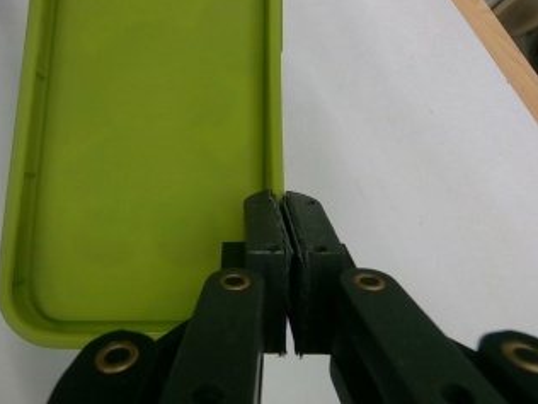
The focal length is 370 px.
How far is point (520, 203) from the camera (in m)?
0.291
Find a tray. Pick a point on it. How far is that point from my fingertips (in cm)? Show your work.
Where the fingertips would meet: pixel (275, 220), depth ≈ 11.2 cm
Tray: pixel (147, 135), depth ≈ 9.8 cm
Forward = object depth - fingertip depth = 9.8 - 11.2 = -1.4 cm
Right of the fingertips ≈ -3.5 cm
Down from the fingertips ≈ -2.3 cm
Straight-line distance = √(forward² + right² + down²) = √((-1.4)² + (-3.5)² + (-2.3)²) = 4.4 cm
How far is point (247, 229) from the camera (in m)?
0.080
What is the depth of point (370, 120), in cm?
26.9
